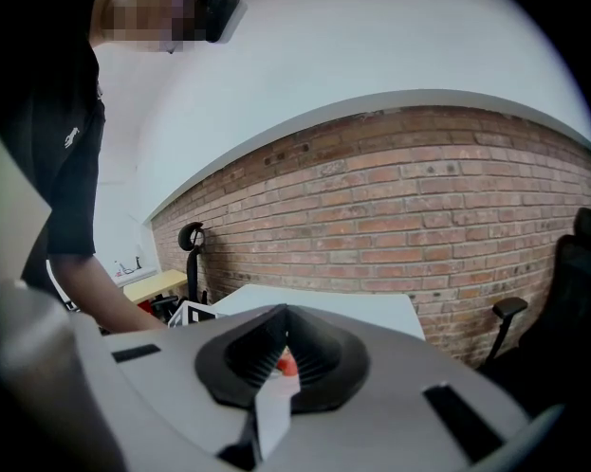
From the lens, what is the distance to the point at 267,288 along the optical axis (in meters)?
0.707

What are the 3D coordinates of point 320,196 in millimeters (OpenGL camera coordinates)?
(96, 153, -539)

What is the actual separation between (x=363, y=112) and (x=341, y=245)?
0.493 meters

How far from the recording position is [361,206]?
1.567 ft

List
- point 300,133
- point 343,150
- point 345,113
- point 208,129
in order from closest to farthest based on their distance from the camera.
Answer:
1. point 345,113
2. point 343,150
3. point 300,133
4. point 208,129

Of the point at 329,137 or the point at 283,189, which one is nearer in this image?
the point at 329,137

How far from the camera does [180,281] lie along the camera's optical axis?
955mm

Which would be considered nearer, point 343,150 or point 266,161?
point 343,150

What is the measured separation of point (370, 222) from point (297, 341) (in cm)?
48.4

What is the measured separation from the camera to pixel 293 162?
56.0 centimetres

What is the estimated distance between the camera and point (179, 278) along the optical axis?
3.359 feet

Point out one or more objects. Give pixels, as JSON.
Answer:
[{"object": "apple", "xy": [289, 364]}]

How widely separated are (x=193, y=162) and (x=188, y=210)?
19.11 inches

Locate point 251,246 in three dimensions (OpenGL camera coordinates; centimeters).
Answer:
(-22.9, -5.7, -73.1)

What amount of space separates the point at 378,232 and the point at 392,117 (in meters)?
0.434

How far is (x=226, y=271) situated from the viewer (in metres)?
0.869

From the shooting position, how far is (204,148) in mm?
602

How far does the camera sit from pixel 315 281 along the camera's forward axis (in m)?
0.604
